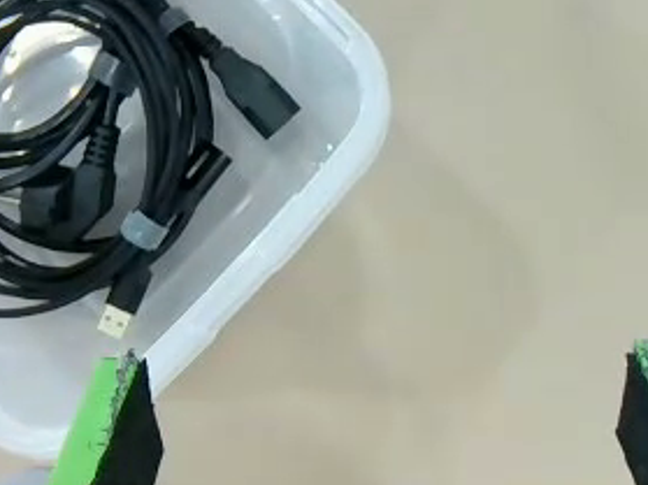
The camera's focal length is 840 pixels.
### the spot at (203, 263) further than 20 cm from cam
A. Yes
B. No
A

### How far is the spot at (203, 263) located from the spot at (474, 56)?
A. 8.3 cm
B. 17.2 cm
B

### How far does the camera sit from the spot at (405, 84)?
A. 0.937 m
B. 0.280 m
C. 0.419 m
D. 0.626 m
C

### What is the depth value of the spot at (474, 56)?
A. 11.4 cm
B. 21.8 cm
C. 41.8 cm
C

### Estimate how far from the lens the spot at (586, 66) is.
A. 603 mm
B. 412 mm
B

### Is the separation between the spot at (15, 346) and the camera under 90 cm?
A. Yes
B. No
A

